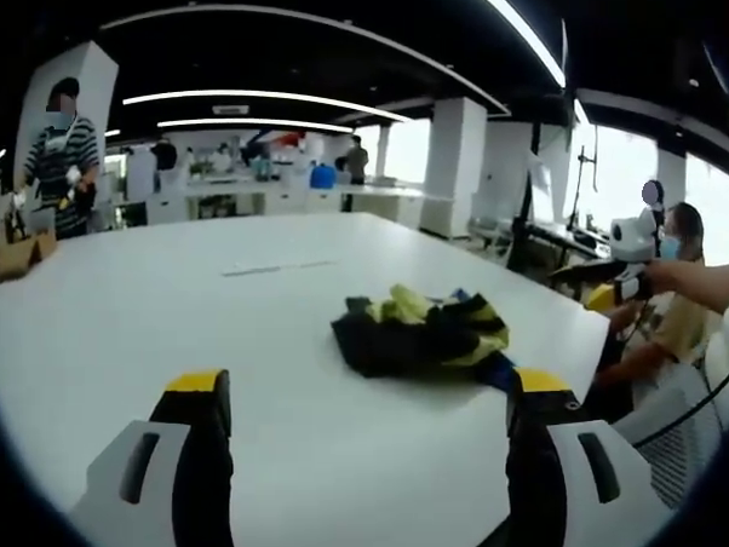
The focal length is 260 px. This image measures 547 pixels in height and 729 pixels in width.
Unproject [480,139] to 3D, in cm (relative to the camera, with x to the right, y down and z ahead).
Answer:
(199.2, -228.7, 366.5)

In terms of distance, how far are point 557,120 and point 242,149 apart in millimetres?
6332

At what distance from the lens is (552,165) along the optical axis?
125.66 inches

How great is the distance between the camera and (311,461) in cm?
17.4

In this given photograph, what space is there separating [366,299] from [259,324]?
16.8 cm

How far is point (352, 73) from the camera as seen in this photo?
10.534ft

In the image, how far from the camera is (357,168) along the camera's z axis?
382.9cm

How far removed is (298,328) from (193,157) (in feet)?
19.25

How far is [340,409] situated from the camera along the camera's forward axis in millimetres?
236

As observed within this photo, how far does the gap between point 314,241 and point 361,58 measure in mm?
3542

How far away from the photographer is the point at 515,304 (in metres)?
0.49

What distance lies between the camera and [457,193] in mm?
3776

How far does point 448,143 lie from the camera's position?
3.69 metres

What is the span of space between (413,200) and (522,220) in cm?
241.8

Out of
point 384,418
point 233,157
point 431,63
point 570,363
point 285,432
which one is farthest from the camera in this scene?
point 233,157

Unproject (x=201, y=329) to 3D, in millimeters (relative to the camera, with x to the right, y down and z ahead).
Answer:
(-240, 85, 317)

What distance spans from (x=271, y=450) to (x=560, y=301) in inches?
26.60

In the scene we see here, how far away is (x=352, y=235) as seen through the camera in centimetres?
90.1

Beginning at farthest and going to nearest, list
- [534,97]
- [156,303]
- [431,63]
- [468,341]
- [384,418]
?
[534,97] → [431,63] → [156,303] → [468,341] → [384,418]

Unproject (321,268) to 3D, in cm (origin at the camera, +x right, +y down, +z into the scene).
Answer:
(-10.0, -1.3, 59.2)

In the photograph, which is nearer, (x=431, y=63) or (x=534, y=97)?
(x=431, y=63)

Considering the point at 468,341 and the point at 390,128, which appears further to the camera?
the point at 390,128

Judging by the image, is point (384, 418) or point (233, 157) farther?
point (233, 157)
